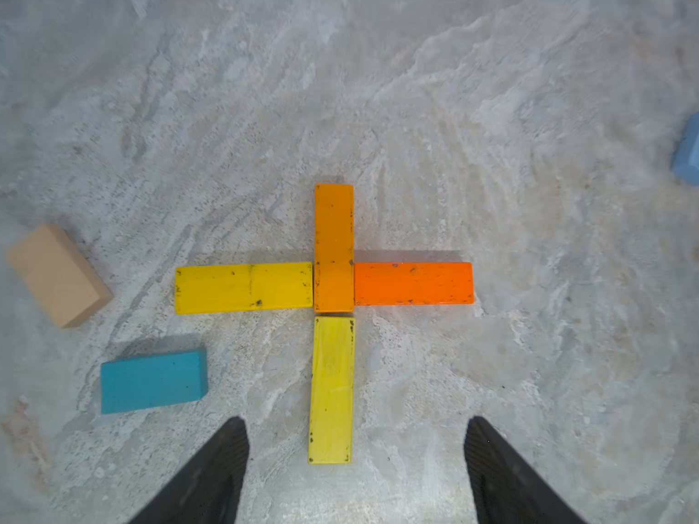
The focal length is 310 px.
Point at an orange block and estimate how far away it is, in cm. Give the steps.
Position in the image: (414, 283)
Edges: (354, 284), (473, 283)
Apparent span = √((473 − 354)² + (284 − 283)²) = 119 px
Actual span ≈ 8.7 cm
Distance from the camera = focal length × actual span ÷ apparent span = 310 × 8.7 ÷ 119 = 22.7 cm
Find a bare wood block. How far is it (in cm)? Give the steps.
Position in the image: (58, 274)
Edges: (28, 234), (88, 316)
Apparent span = √((88 − 28)² + (316 − 234)²) = 102 px
Actual span ≈ 6.2 cm
Distance from the camera = focal length × actual span ÷ apparent span = 310 × 6.2 ÷ 102 = 18.8 cm
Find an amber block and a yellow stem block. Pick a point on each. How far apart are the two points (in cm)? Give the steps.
Amber block: at (333, 247), depth ≈ 21.6 cm
Yellow stem block: at (330, 388), depth ≈ 20.6 cm
Gap in the image plane ≈ 8.8 cm
Depth gap = 21.6 − 20.6 = 1.0 cm
Distance = √(gap in the image plane² + depth gap²) = √(8.8² + 1.0²) = 8.9 cm
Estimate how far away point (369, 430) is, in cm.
21.9
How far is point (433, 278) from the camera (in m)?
0.22
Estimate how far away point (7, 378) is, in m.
0.20
